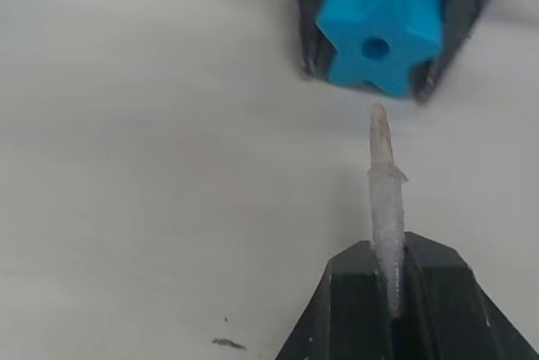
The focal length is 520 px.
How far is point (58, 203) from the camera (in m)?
0.113
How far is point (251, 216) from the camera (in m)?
0.118
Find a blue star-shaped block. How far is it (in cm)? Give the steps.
Pixel: (381, 15)
Edge pixels: (317, 25), (439, 15)
Apparent size = sqrt((439 - 317)^2 + (25 - 15)^2) = 122 px
Actual size ≈ 3.3 cm
Distance from the camera = focal length * actual size / apparent size = 520 * 3.3 / 122 = 14.1 cm
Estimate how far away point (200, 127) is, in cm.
13.2
